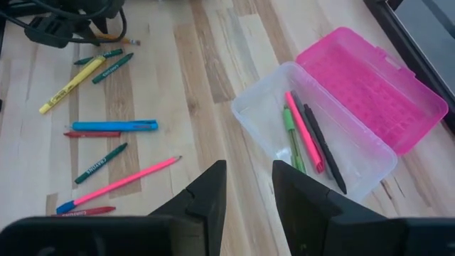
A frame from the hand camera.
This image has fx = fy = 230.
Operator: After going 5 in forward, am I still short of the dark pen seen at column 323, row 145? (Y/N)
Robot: Y
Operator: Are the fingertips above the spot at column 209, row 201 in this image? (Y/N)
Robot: Y.
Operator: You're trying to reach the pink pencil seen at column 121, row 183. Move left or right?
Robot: Confirmed: left.
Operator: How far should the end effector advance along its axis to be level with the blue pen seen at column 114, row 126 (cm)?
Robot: Something like 24.1 cm.
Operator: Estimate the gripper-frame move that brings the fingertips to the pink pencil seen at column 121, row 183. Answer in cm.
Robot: It's 16.3 cm left, 13.2 cm down and 18.6 cm forward.
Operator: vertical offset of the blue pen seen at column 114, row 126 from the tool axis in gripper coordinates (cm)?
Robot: For the arm to point straight at the blue pen seen at column 114, row 126, its up/down shift in the gripper frame is 6.4 cm down.
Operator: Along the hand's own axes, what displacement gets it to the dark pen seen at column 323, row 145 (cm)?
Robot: Using the gripper's own axes, the move from the fingertips to the dark pen seen at column 323, row 145 is 13.1 cm right, 8.6 cm down and 21.6 cm forward.
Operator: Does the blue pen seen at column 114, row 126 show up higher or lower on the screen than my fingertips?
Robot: In the photo, the blue pen seen at column 114, row 126 appears higher than the fingertips.
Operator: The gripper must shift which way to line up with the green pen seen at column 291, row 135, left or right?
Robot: Right, judging by the image.
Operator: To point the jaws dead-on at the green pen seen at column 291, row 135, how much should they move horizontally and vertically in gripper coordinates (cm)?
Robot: The sideways and vertical offset from the gripper's axis to the green pen seen at column 291, row 135 is 8.8 cm right and 7.7 cm down.
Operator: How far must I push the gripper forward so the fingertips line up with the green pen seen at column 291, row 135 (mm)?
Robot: 234 mm in the pointing direction.
